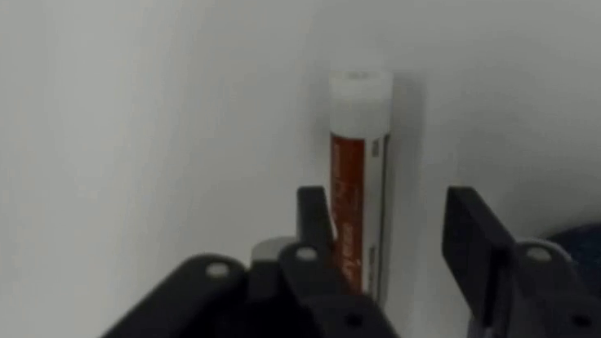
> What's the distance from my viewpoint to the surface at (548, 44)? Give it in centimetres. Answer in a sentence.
The camera depth at the surface at (548, 44) is 18.1 cm.
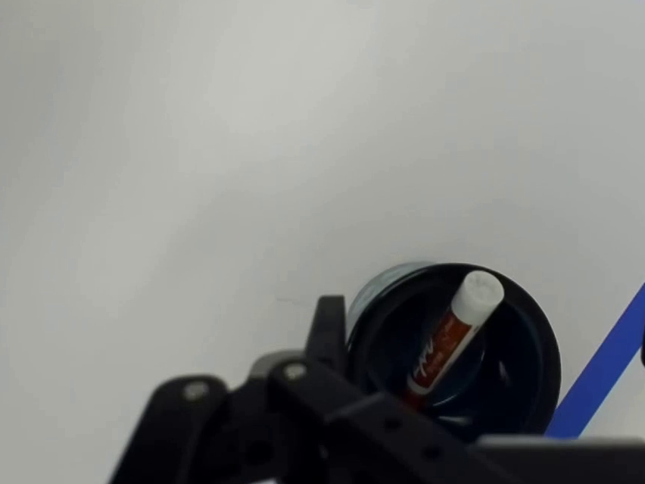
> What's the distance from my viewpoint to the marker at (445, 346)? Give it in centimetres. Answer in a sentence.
The camera depth at the marker at (445, 346) is 23.8 cm.
